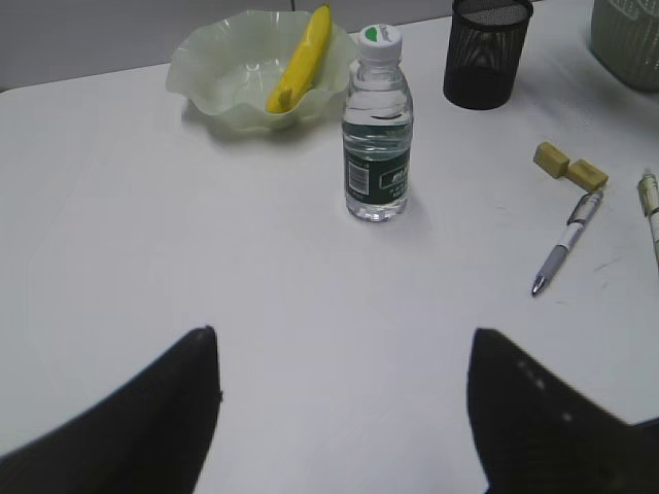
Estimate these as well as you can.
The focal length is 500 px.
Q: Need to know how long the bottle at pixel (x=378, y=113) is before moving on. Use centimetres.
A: 16.9 centimetres.
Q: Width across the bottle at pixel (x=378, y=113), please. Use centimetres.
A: Maybe 5.5 centimetres.
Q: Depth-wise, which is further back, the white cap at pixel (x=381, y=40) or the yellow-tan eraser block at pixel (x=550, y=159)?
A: Probably the yellow-tan eraser block.
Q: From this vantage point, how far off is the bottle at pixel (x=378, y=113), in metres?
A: I'd say 0.384 metres.
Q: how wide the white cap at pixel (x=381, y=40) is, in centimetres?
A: Just about 3.0 centimetres.
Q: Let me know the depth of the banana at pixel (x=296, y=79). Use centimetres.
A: 55.4 centimetres from the camera.
